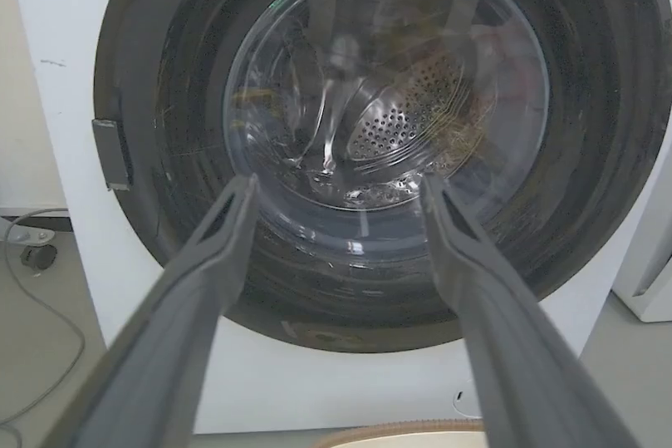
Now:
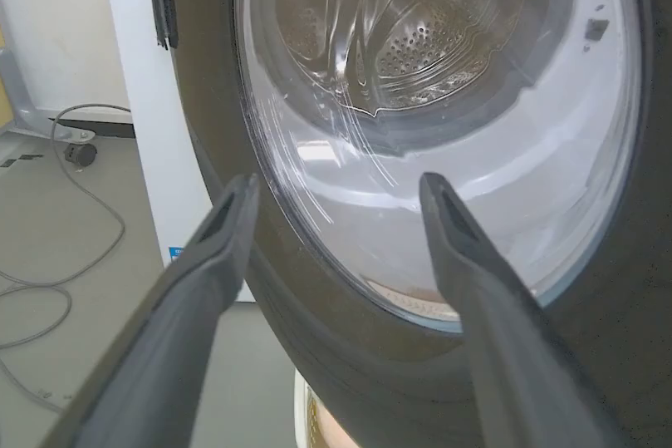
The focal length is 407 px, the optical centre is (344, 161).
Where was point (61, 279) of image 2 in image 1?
[9, 415]
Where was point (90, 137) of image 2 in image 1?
[49, 237]
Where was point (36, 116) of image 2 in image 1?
out of view
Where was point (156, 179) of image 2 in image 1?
[109, 313]
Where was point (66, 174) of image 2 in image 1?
[19, 284]
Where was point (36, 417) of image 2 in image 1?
out of view
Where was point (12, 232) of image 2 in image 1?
out of view
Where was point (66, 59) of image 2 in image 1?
[24, 155]
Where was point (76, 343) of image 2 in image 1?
out of view
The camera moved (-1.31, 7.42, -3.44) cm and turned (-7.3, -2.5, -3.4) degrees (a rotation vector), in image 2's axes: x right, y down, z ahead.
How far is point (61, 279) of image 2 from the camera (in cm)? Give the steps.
Match in image 1: (9, 415)
Lens distortion: too large to triangulate
Depth: about 68.7 cm
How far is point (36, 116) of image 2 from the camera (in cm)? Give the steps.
Match in image 1: out of view, so can't triangulate
Depth: about 97.8 cm
